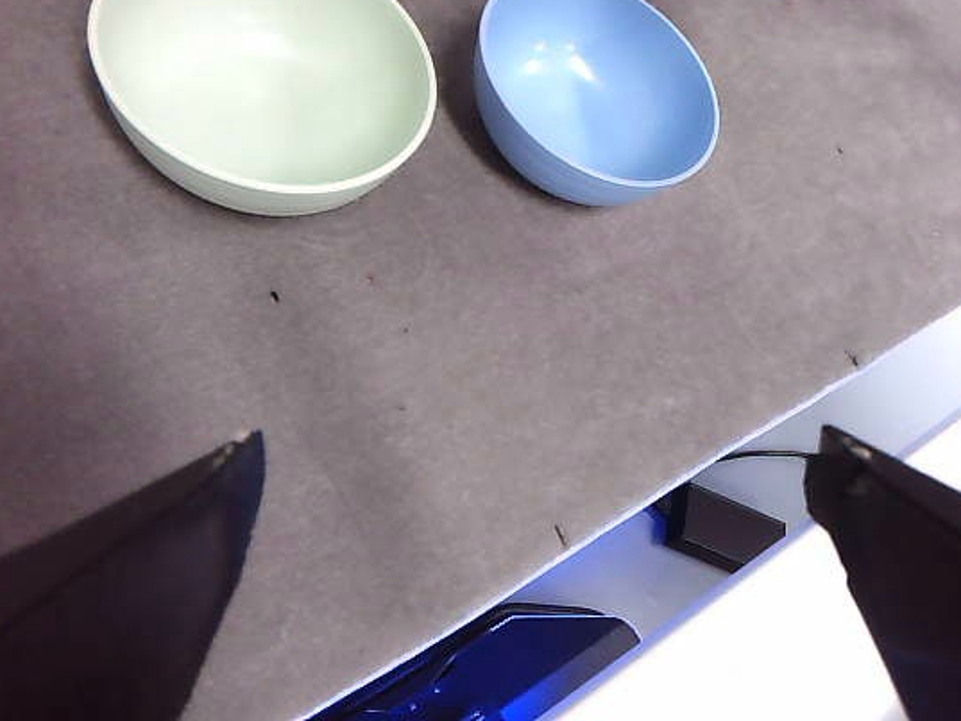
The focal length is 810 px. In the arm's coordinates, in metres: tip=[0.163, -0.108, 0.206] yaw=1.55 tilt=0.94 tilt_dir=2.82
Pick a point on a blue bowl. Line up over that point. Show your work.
Blue bowl: pixel (596, 102)
Going straight down, the gripper lands at: (331, 633)
Offset right in the picture ≈ 0.116 m
Offset up in the picture ≈ 0.291 m
Picture right, in the arm's axes = (cos(yaw), sin(yaw)) = (cos(1.55), sin(1.55)) = (0.021, 1.000)
Picture up, in the arm's axes = (-sin(yaw), cos(yaw)) = (-1.000, 0.021)
Move = offset right × picture right + offset up × picture up = 0.116 × (0.021, 1.000) + 0.291 × (-1.000, 0.021) = (-0.289, 0.122) m
Goal = tip + move = (0.163, -0.108) + (-0.289, 0.122) = (-0.126, 0.014) m
Distance to move = √((-0.289)² + 0.122²) = 0.314 m
Lined up to begin with (within 0.02 m)? 0.314 ≥ 0.02, so no
